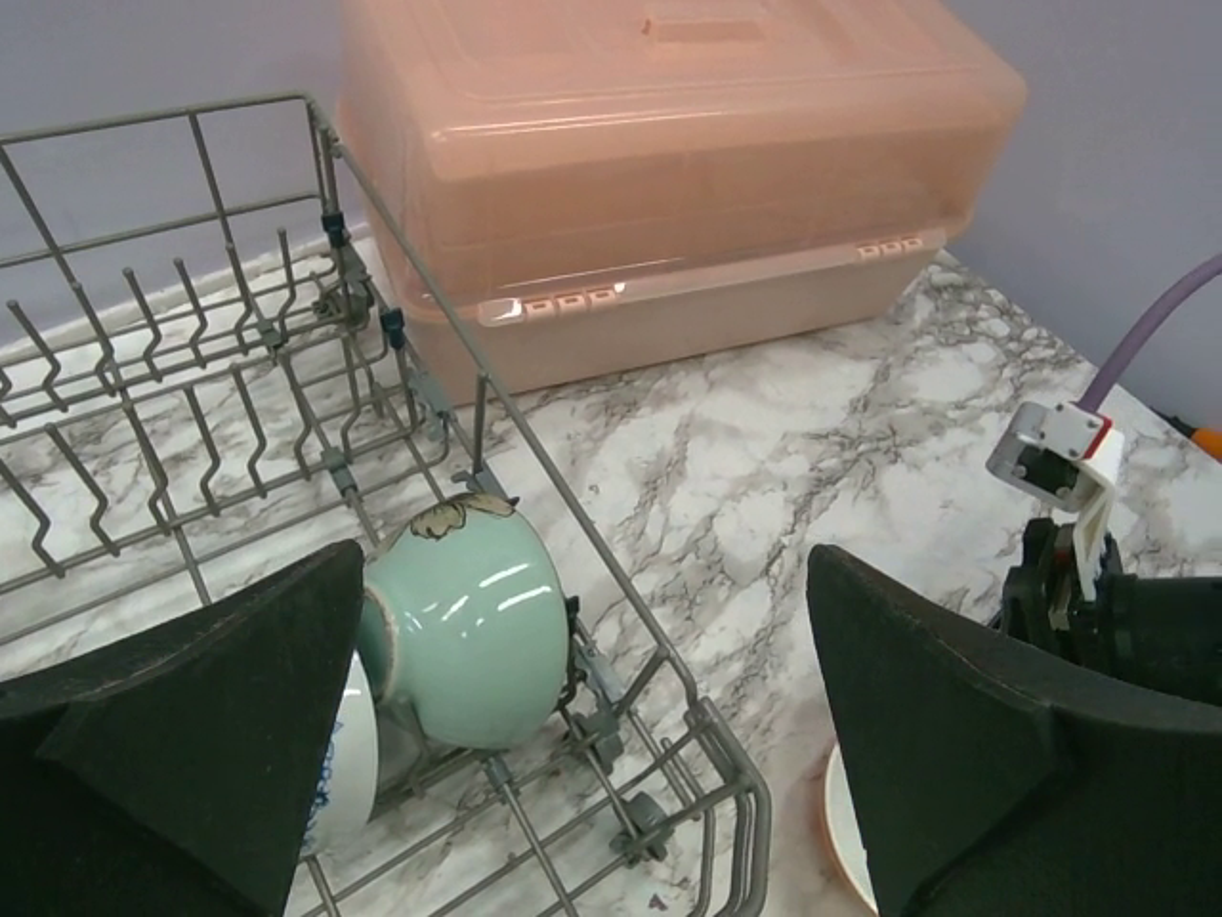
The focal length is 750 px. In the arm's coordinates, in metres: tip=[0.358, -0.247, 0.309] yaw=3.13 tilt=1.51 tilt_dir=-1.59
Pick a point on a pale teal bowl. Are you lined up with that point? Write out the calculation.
Pale teal bowl: pixel (468, 640)
Where the gripper would land, going straight down: (505, 837)
Error right in the picture ~ -0.026 m
Error up in the picture ~ 0.050 m
Picture right, in the arm's axes = (cos(yaw), sin(yaw)) = (cos(3.13), sin(3.13)) = (-1.000, 0.012)
Picture up, in the arm's axes = (-sin(yaw), cos(yaw)) = (-0.012, -1.000)
Move = error right * picture right + error up * picture up = -0.026 * (-1.000, 0.012) + 0.050 * (-0.012, -1.000) = (0.025, -0.050) m
Goal = tip + move = (0.358, -0.247) + (0.025, -0.050) = (0.383, -0.297) m
Distance to move = sqrt(0.025**2 + (-0.050)**2) = 0.056 m
Lined up (within 0.02 m)? 0.056 >= 0.02, so no
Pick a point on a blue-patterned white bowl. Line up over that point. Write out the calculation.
Blue-patterned white bowl: pixel (340, 774)
Where the gripper would land, going straight down: (505, 837)
Error right in the picture ~ -0.067 m
Error up in the picture ~ -0.001 m
Picture right, in the arm's axes = (cos(yaw), sin(yaw)) = (cos(3.13), sin(3.13)) = (-1.000, 0.012)
Picture up, in the arm's axes = (-sin(yaw), cos(yaw)) = (-0.012, -1.000)
Move = error right * picture right + error up * picture up = -0.067 * (-1.000, 0.012) + (-0.001) * (-0.012, -1.000) = (0.067, 0.000) m
Goal = tip + move = (0.358, -0.247) + (0.067, 0.000) = (0.425, -0.247) m
Distance to move = sqrt(0.067**2 + 0.000**2) = 0.067 m
Lined up before the move (within 0.02 m)? 0.067 >= 0.02, so no
